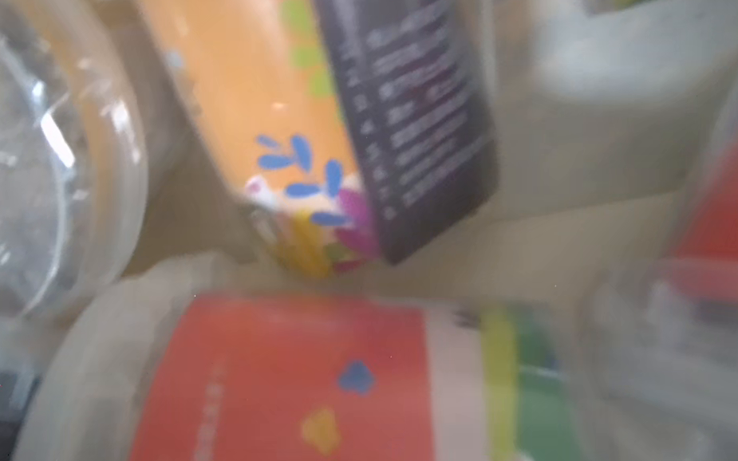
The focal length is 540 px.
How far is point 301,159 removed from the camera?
84mm

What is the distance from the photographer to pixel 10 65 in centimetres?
7.9

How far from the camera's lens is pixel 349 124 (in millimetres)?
80

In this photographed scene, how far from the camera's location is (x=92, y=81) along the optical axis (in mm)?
85

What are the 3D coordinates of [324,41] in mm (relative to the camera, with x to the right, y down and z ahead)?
(-6, -25, 73)

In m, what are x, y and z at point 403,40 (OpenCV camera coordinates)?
(0.005, -0.026, 0.076)

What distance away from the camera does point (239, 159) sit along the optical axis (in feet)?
0.29

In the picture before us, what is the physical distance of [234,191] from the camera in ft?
0.31

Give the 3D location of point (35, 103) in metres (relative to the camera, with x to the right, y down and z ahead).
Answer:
(-0.054, -0.019, 0.082)

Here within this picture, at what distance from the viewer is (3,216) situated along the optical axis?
3.54 inches

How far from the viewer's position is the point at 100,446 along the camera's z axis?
0.211 ft

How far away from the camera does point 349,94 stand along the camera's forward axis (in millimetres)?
78
